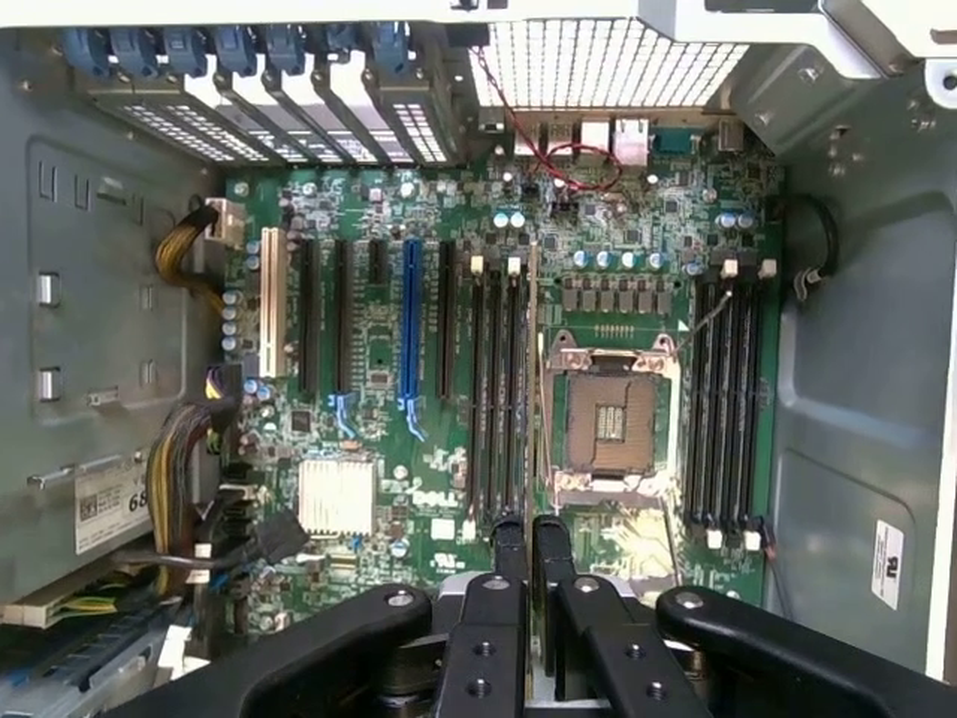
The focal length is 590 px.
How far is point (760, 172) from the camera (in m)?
0.324
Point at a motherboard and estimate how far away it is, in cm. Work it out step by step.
Pixel: (476, 344)
Edge pixels: (244, 394), (775, 361)
Size in the image = sqrt((775 - 244)^2 + (394 - 361)^2) = 532 px
True size ≈ 30.7 cm
Depth = focal length * true size / size in the image = 590 * 30.7 / 532 = 34.0 cm
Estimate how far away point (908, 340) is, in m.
0.221
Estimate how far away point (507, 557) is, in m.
0.129
